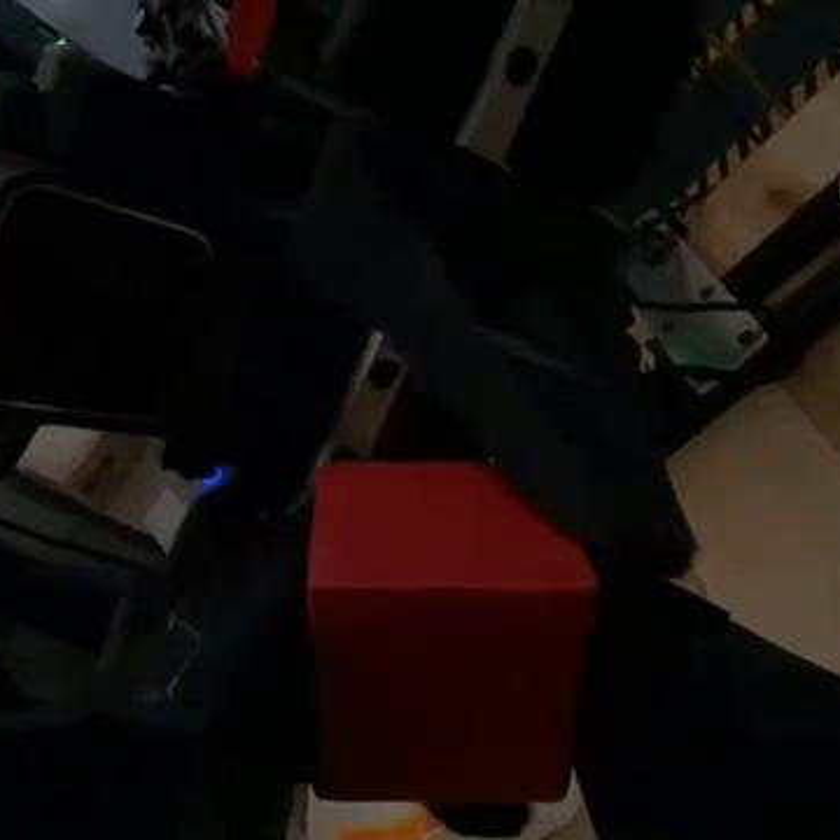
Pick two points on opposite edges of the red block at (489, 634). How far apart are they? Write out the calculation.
Actual size ≈ 3.0 cm
Opposite edges: (311, 634), (589, 634)
Apparent size = 589 − 311 = 278 px
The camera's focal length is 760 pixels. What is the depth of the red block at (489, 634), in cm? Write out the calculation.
Depth = focal length × actual size ÷ apparent size = 760 × 3.0 ÷ 278 = 8.2 cm
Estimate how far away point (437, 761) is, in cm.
9.0
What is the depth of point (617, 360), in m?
0.119
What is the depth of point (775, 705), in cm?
5.9
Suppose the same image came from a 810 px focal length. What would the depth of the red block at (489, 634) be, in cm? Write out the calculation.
Depth = focal length × actual size ÷ apparent size = 810 × 3.0 ÷ 278 = 8.7 cm
